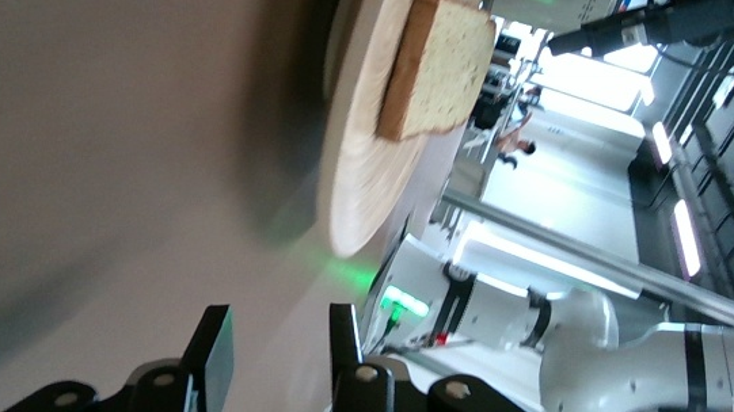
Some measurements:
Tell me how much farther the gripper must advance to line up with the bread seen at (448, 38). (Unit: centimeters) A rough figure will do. About 17 cm.
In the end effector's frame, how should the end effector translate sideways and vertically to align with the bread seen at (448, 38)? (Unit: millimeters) 93 mm to the right and 108 mm up.
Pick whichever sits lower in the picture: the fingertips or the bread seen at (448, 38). The fingertips.
